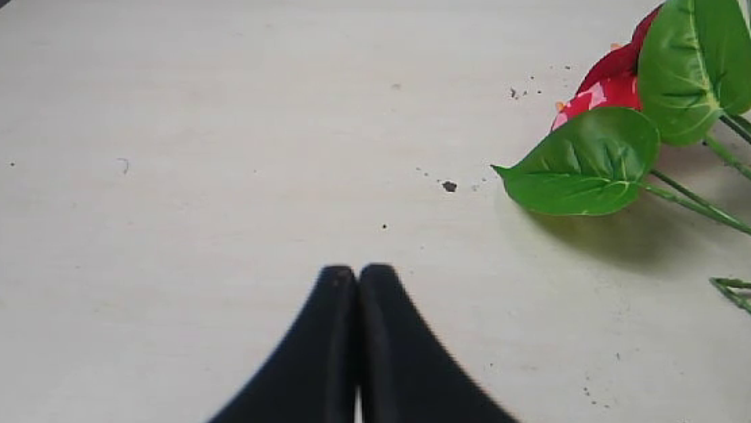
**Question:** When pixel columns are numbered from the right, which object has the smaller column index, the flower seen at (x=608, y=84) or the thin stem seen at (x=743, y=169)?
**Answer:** the thin stem

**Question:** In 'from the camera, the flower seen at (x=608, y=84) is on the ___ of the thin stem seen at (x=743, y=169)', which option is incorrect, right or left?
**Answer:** right

